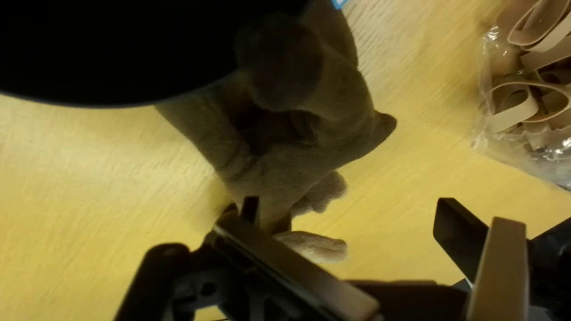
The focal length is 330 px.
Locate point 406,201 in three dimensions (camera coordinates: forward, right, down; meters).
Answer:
(0.324, 0.118, 0.039)

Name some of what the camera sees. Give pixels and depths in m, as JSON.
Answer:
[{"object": "bowl", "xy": [134, 48], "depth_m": 0.140}]

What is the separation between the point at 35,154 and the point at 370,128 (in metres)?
0.209

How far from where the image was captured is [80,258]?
11.58 inches

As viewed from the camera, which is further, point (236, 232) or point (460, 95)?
point (460, 95)

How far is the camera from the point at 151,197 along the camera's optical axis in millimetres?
258

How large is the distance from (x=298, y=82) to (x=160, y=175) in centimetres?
17.0

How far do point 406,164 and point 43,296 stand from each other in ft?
1.226

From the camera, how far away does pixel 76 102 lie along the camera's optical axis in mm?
119

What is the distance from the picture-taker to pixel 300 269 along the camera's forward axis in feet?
0.297

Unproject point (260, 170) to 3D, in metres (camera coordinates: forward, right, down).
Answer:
(0.189, -0.015, 0.005)

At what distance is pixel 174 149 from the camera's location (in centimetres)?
23.0

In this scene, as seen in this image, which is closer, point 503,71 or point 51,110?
point 51,110

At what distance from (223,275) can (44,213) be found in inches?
8.40

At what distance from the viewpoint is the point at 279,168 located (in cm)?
18.6

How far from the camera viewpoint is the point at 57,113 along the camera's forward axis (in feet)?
0.636

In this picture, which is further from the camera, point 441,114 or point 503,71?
point 441,114

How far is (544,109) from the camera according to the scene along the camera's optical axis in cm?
20.7
